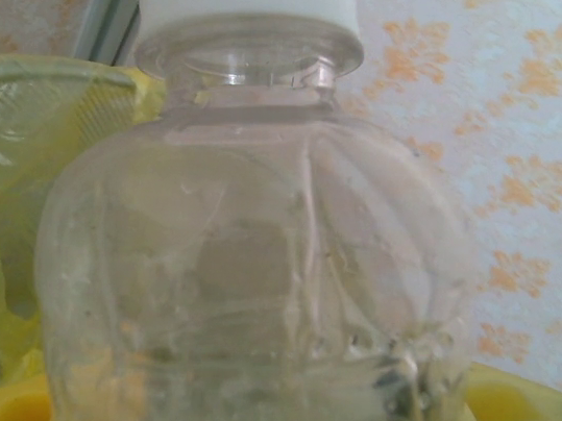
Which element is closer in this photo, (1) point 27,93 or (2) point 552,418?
(2) point 552,418

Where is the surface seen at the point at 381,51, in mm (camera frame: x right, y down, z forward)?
(79, -125, 326)

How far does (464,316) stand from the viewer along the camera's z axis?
0.42 meters

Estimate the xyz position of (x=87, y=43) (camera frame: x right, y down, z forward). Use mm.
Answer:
(-189, -163, 390)

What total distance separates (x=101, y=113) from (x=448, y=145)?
0.27m

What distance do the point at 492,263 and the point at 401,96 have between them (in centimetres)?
17.9

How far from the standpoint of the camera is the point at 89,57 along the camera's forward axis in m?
0.40

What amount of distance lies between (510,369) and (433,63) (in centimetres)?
33.7

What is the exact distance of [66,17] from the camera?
34.9 cm

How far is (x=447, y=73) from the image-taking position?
316mm

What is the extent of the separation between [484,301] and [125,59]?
1.430 ft

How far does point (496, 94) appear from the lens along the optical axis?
310mm

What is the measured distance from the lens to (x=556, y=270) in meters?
0.36

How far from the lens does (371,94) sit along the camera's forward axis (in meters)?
0.35

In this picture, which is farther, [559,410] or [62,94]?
[62,94]

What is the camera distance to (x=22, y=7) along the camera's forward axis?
30.1 centimetres

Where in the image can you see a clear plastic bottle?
(249, 275)

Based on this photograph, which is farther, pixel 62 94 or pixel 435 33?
pixel 435 33
